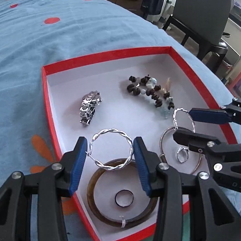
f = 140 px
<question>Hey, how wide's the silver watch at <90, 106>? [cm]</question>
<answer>1.8</answer>
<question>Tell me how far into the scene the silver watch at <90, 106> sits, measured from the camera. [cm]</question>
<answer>16.1</answer>
